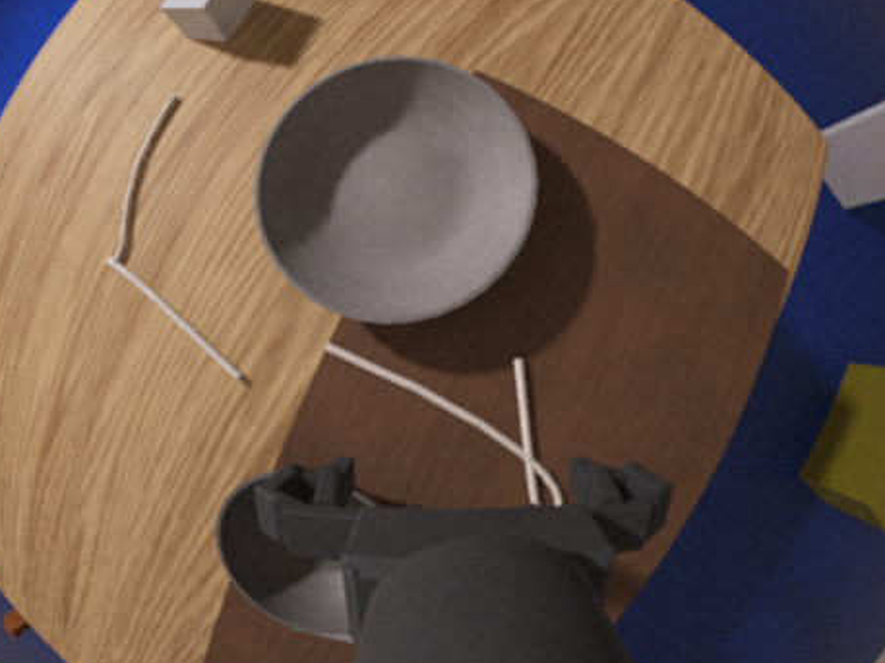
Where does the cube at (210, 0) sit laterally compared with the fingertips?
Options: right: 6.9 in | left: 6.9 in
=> left: 6.9 in
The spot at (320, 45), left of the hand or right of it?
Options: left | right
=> left
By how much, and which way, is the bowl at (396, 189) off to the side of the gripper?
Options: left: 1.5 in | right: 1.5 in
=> left: 1.5 in
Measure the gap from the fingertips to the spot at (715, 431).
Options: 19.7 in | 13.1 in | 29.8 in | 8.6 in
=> 8.6 in
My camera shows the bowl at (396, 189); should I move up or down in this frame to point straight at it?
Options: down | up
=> up
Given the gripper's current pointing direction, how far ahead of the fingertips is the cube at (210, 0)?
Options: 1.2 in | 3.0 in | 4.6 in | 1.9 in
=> 1.9 in
